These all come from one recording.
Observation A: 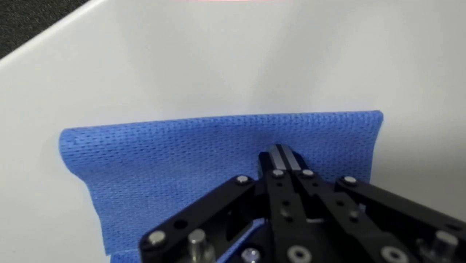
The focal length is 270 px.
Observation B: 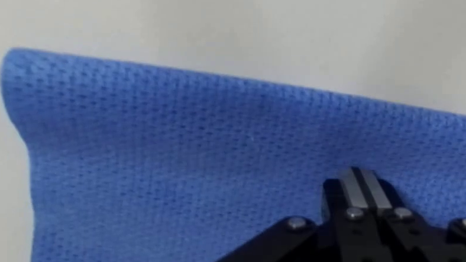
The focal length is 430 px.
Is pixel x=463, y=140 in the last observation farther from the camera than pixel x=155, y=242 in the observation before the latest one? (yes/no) yes
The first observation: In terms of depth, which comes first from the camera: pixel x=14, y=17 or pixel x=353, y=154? pixel x=353, y=154
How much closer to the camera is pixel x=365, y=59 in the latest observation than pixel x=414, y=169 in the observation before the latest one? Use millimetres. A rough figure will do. 41 millimetres
